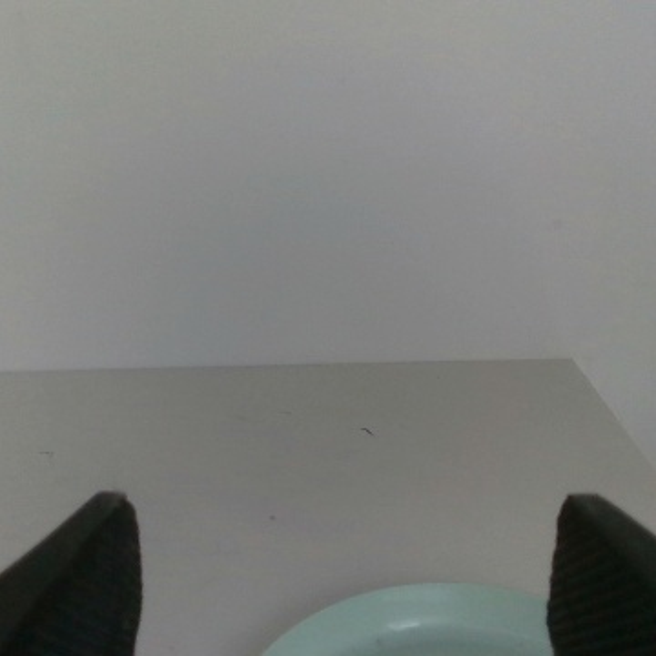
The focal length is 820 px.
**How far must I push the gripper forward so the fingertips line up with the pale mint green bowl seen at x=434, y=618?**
Approx. 19.9 centimetres.

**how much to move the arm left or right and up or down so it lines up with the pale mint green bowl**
Right 4.9 centimetres, then down 17.8 centimetres.

